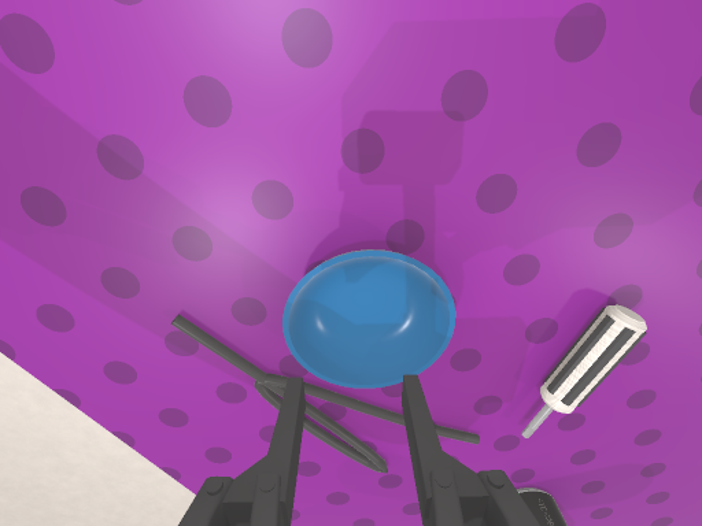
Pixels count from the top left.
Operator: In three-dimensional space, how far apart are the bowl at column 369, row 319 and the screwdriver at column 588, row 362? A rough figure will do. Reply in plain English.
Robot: Measured point to point, the bowl at column 369, row 319 and the screwdriver at column 588, row 362 are 13 cm apart.
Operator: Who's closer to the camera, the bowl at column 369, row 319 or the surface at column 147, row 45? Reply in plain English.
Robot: Between the bowl at column 369, row 319 and the surface at column 147, row 45, the one that comes first in depth is the surface at column 147, row 45.
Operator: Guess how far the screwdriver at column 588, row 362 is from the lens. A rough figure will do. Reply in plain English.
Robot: In camera coordinates, the screwdriver at column 588, row 362 has a depth of 20 cm.
